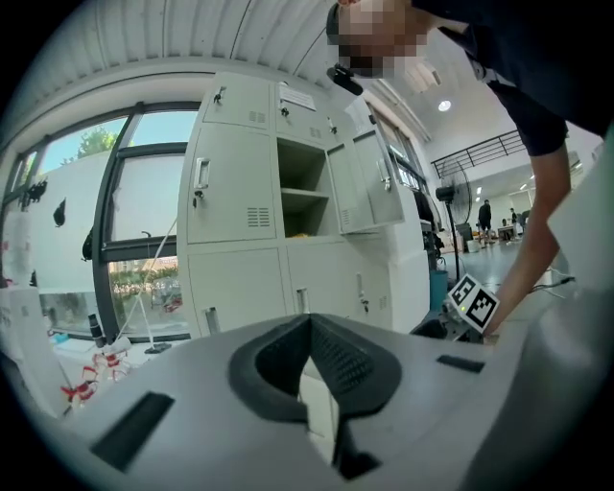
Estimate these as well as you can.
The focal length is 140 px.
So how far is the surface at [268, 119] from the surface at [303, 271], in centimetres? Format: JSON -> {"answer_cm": 64.2}
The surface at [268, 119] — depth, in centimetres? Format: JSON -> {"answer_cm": 48.9}
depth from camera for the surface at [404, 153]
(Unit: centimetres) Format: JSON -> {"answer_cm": 352.0}
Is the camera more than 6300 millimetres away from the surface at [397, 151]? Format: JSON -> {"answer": false}
